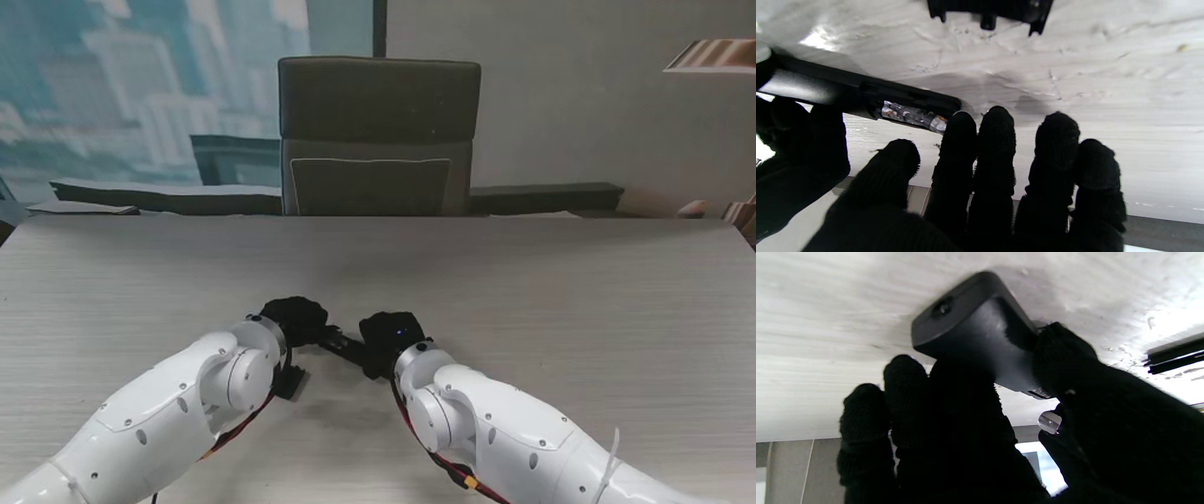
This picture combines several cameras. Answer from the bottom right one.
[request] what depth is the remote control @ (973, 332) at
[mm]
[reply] ~69 millimetres
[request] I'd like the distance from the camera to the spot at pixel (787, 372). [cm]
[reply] ~10.0 centimetres
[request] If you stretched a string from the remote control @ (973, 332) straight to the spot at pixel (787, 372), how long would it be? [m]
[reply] ~0.105 metres
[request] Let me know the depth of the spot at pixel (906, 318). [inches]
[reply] ~2.9 inches
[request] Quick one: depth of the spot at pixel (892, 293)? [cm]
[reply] ~6.1 centimetres
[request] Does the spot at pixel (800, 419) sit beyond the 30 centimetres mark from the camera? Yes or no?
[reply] No
